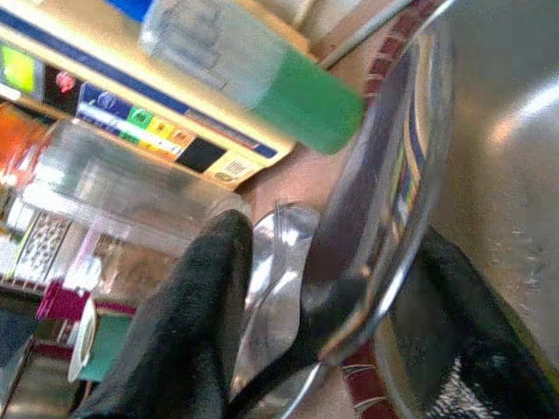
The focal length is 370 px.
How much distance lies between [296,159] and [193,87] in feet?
0.403

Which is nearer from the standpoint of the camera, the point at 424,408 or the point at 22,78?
the point at 424,408

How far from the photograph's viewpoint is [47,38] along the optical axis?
0.819 feet

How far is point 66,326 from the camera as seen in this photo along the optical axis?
2.040ft

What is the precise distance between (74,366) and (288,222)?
1.173 ft

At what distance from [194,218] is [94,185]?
0.099 metres

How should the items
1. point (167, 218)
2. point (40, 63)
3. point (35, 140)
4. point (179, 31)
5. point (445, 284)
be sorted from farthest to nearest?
point (167, 218)
point (35, 140)
point (40, 63)
point (179, 31)
point (445, 284)

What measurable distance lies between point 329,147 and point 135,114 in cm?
17.1

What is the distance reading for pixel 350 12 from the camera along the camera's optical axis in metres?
0.376

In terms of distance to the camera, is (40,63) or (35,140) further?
(35,140)

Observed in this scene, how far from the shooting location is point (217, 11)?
0.230 metres

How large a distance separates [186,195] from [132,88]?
0.121 meters

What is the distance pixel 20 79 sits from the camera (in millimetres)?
305

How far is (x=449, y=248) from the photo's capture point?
76 millimetres

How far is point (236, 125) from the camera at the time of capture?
0.999 ft

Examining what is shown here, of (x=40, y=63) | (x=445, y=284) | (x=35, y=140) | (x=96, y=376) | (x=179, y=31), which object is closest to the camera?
(x=445, y=284)

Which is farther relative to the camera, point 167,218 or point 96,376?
point 96,376

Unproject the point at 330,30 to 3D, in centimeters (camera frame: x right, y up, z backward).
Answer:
(5.6, 19.8, -39.5)

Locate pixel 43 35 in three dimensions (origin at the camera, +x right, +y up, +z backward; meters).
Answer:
(-0.164, 0.121, -0.248)

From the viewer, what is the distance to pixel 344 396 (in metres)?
0.204

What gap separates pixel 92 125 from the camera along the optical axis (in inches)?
13.45

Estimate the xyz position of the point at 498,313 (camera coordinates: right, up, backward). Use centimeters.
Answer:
(3.7, -1.8, -6.2)

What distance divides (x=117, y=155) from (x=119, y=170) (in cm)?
1.5
